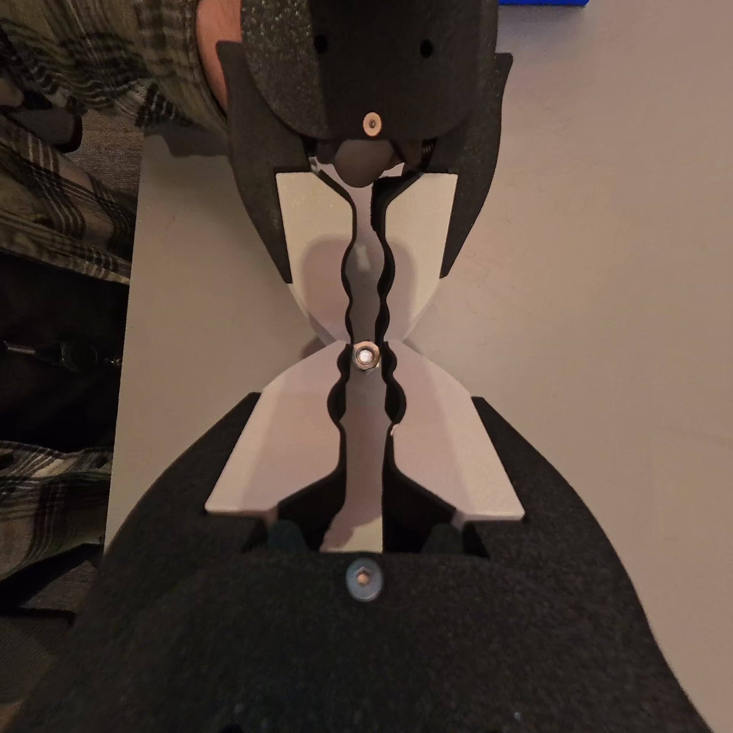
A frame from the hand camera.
Q: Estimate depth: the spot at pixel [115, 56]. Give it in centimetres.
A: 18.4 centimetres.
Q: depth from camera for the nut seen at [366, 357]
Give it in centimetres.
A: 14.3 centimetres.
Q: i need the depth for the spot at pixel [133, 373]
Give it in centimetres.
A: 26.3 centimetres.
Q: From the nut seen at [366, 357], how far is the spot at pixel [356, 288], in centimetres?
A: 13.3 centimetres.
Q: Given the spot at pixel [412, 45] and the spot at pixel [371, 538], return the one farther from the camera.
A: The spot at pixel [371, 538].
